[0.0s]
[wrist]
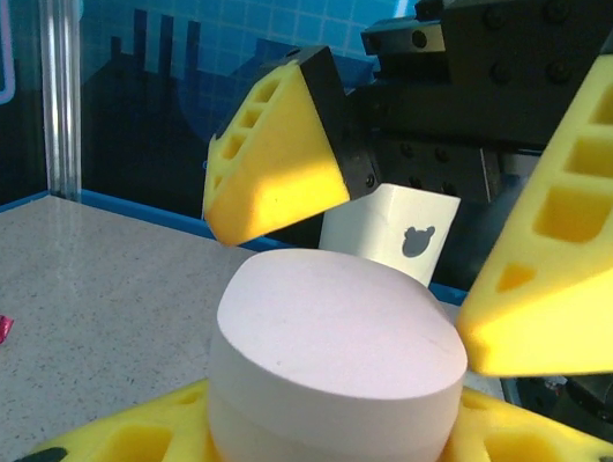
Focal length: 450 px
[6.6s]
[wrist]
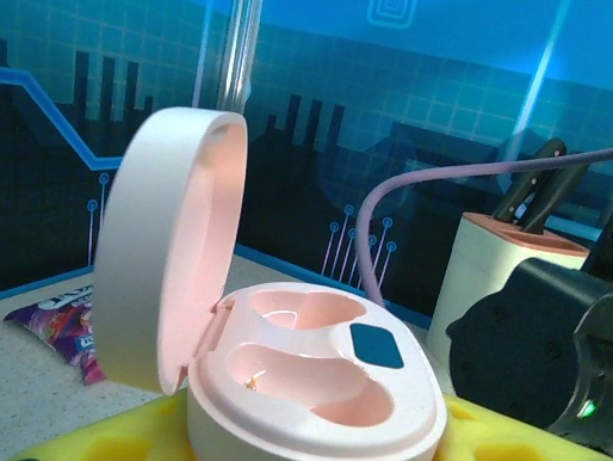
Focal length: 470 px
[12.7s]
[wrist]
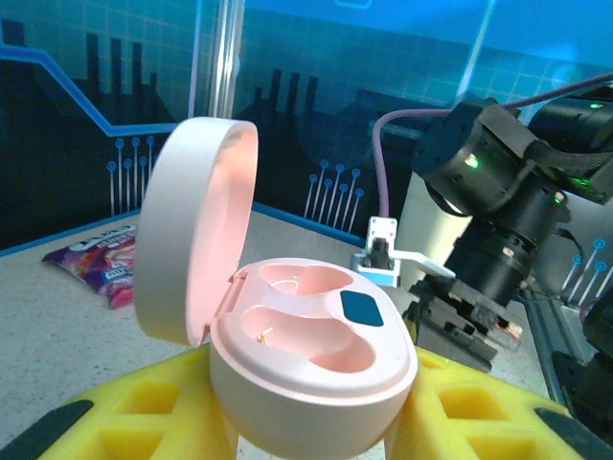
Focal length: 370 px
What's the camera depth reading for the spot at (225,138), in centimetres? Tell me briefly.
The camera is 6.8cm from the spot at (225,138).
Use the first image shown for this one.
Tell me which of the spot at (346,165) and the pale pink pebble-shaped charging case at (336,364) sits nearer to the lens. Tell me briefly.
Should be the pale pink pebble-shaped charging case at (336,364).
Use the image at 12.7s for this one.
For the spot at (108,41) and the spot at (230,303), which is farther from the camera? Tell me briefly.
The spot at (108,41) is further away.
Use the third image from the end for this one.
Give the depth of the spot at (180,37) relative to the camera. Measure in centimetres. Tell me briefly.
Around 68.5cm.
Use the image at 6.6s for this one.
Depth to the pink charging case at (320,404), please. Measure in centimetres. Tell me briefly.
Roughly 7.2cm.
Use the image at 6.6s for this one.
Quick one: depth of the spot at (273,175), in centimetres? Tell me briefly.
Around 89.0cm.
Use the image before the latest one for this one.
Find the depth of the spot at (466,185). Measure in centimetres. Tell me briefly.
Estimated at 73.8cm.
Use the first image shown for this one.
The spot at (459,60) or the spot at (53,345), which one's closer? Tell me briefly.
The spot at (459,60).
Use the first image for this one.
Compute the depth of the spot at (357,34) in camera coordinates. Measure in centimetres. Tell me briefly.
I'd estimate 62.6cm.
